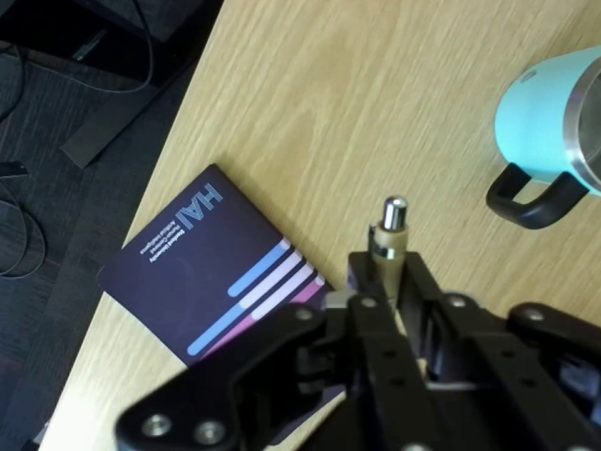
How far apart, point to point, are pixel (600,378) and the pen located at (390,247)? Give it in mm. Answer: About 70 mm apart.
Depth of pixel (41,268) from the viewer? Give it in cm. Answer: Close to 119.3 cm.
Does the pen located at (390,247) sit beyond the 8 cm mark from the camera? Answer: yes
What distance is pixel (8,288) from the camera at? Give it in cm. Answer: About 121.0 cm from the camera.
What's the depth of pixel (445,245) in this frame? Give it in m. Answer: 0.373 m, roughly.
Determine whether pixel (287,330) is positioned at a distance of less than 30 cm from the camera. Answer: yes
